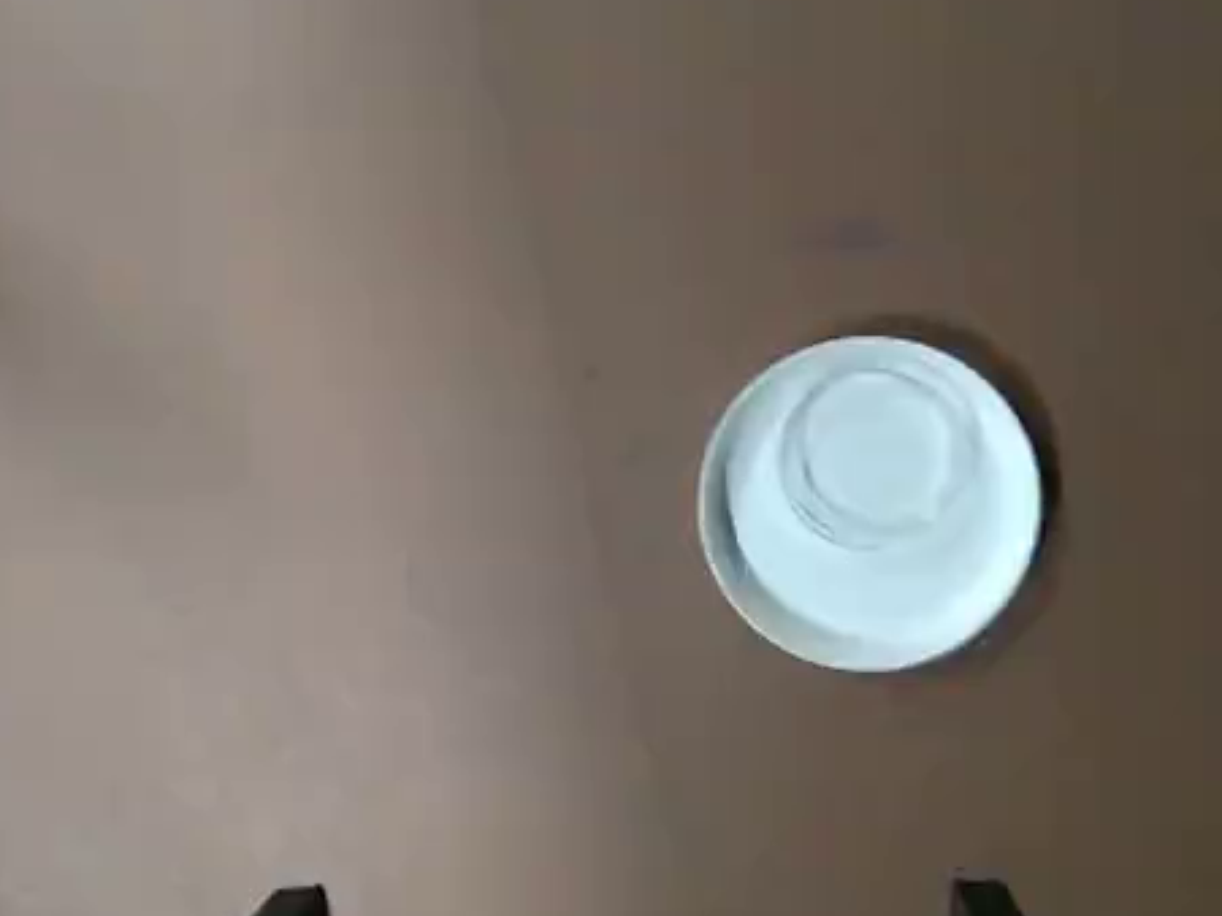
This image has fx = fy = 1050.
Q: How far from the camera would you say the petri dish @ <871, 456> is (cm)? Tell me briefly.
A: Roughly 59 cm from the viewpoint.
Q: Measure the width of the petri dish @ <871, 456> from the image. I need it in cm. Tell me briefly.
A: Approximately 19 cm.
